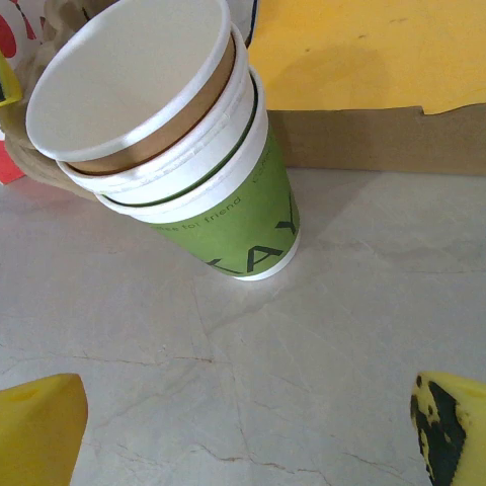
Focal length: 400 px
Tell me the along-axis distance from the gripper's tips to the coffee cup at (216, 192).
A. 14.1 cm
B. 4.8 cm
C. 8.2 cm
C. 8.2 cm
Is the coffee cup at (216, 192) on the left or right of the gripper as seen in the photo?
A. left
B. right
A. left
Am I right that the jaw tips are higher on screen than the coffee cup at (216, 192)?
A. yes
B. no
B. no
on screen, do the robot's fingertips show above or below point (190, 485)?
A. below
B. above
B. above
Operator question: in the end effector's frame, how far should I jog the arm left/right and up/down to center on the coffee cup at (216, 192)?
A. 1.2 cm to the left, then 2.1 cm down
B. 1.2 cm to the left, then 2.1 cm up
B. 1.2 cm to the left, then 2.1 cm up
